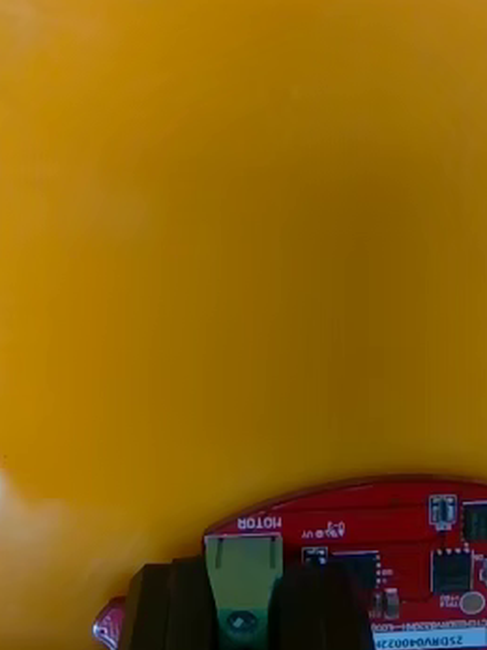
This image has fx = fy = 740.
The red circuit board at 456,549 has a depth from the camera of 11 cm.
The photo places point 265,547 at a depth of 11 cm.
Along the camera's viewing axis, point 14,19 is 8 cm out.
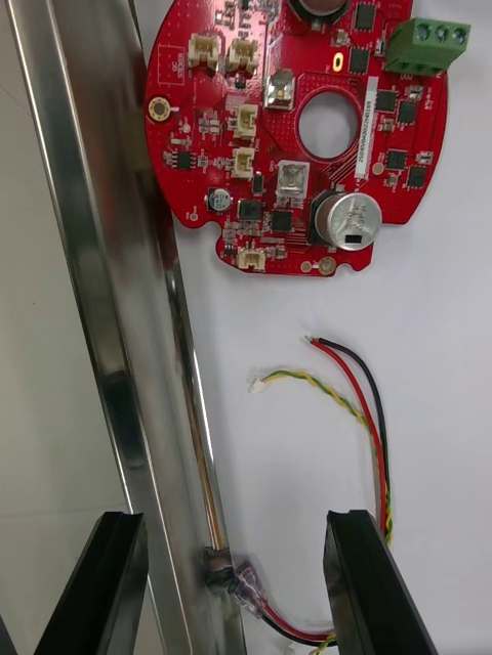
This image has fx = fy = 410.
The round red circuit board at 297,134 has a depth from the camera of 12 cm.
The photo places point 192,646 at a depth of 15 cm.
Along the camera's viewing axis, point 251,491 is 16 cm out.
